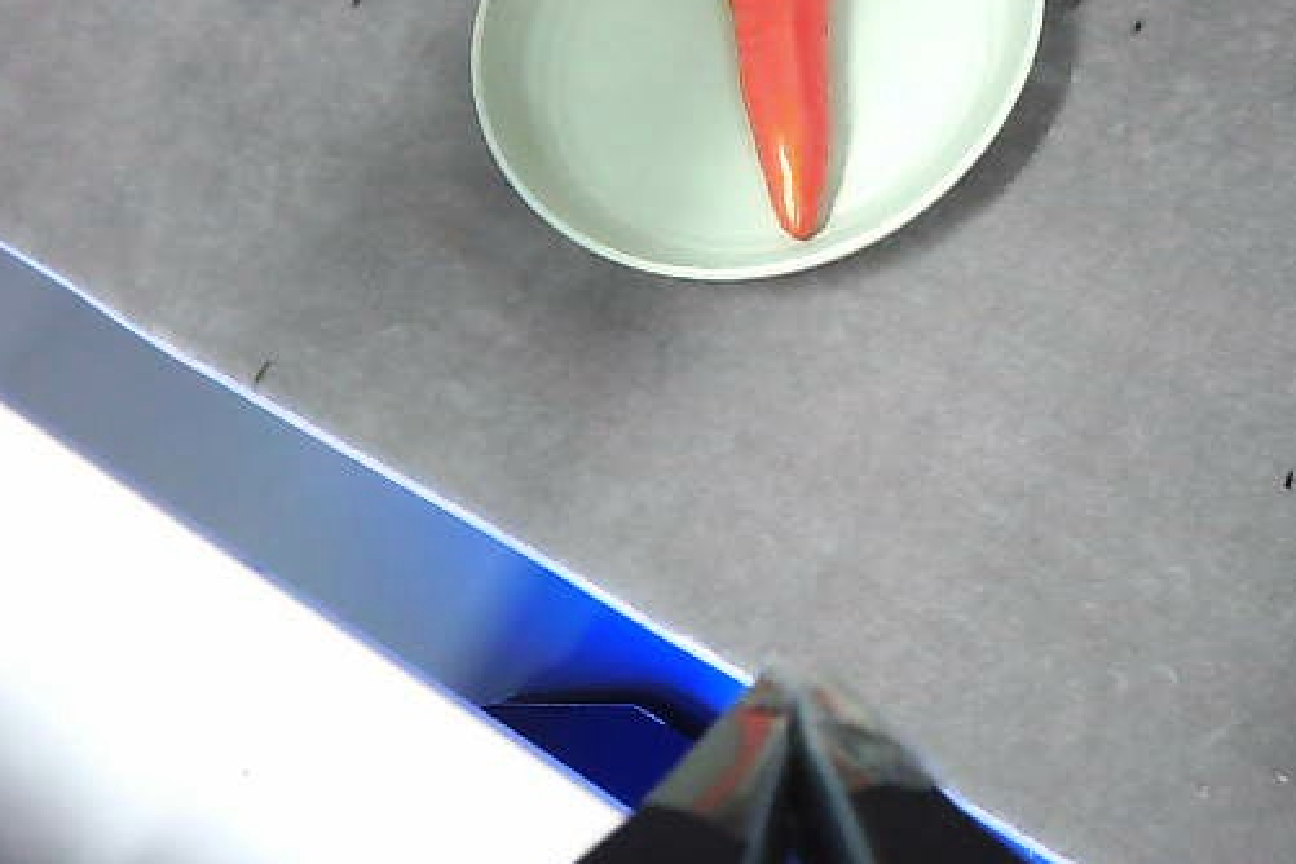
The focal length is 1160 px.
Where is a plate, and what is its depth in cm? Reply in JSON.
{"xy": [606, 94], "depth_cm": 41.9}
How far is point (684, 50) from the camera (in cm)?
41.8
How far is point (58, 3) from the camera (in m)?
0.479
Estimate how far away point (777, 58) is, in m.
0.376
